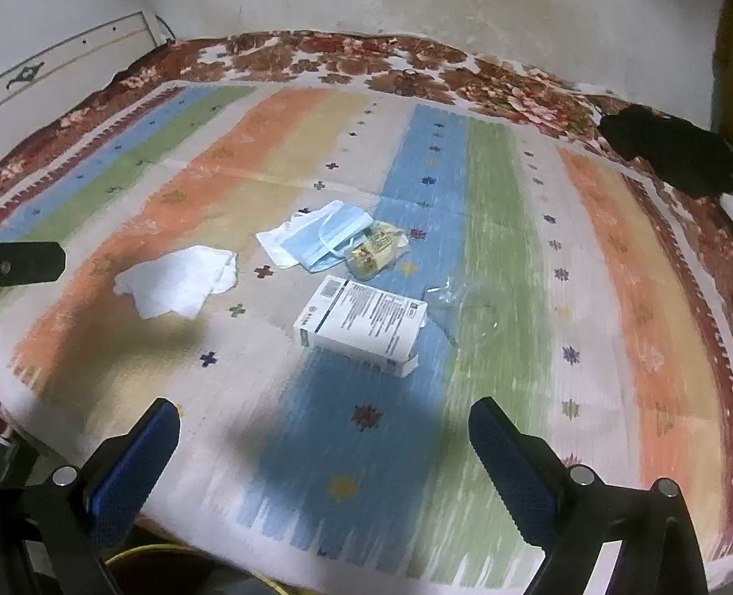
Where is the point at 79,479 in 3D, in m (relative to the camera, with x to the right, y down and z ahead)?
(-0.064, 0.043, 0.055)

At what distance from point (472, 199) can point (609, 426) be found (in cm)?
34.1

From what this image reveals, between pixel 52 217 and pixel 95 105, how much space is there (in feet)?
1.93

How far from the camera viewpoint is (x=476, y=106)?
2.474 feet

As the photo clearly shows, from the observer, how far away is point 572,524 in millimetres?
55

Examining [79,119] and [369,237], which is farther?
[79,119]

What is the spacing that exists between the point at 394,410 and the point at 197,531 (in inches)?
7.12

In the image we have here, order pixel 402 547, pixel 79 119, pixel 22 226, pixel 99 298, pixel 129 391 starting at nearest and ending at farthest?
pixel 402 547 < pixel 129 391 < pixel 99 298 < pixel 22 226 < pixel 79 119

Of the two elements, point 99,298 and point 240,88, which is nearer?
point 99,298

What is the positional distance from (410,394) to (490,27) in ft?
3.61

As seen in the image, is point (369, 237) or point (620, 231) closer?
point (369, 237)

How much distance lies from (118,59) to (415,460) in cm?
141.7

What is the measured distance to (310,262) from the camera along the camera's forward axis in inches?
14.19

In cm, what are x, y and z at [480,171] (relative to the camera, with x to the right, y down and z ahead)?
(18.8, -20.2, 53.9)

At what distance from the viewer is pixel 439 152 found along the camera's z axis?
1.851 ft

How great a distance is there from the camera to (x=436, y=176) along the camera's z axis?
511 millimetres

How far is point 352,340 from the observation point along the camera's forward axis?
0.29 meters

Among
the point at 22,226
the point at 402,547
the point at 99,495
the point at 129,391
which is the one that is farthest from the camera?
the point at 22,226

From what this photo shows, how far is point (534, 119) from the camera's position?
75.9 cm

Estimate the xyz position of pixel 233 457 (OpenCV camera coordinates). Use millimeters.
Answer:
(-96, 119, 235)

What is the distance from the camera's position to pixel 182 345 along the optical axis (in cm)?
29.3

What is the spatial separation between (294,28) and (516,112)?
2.537 feet

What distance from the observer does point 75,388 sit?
0.799 ft
